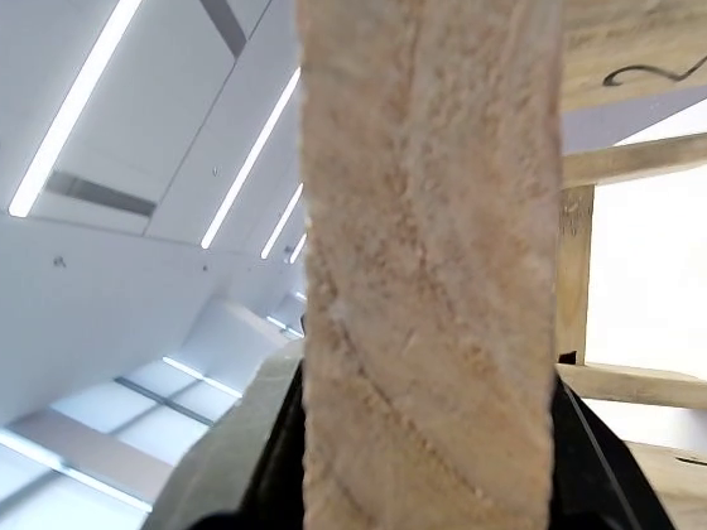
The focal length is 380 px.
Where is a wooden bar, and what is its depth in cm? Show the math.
Location: (431, 158)
Endpoints: (308, 297), (552, 297)
Apparent span = 552 - 308 = 244 px
Actual span ~ 3.7 cm
Depth = focal length * actual span / apparent span = 380 * 3.7 / 244 = 5.8 cm
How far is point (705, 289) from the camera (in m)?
0.308
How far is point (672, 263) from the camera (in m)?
0.356
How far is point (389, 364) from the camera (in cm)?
5.7
